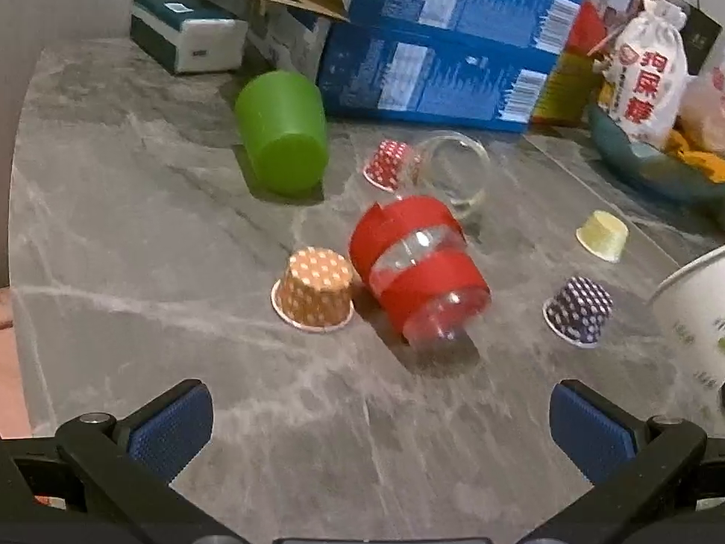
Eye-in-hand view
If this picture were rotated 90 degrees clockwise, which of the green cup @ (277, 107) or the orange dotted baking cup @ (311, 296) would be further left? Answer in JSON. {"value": "the orange dotted baking cup"}
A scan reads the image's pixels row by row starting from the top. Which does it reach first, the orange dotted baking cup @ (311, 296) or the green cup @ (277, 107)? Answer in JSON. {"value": "the green cup"}
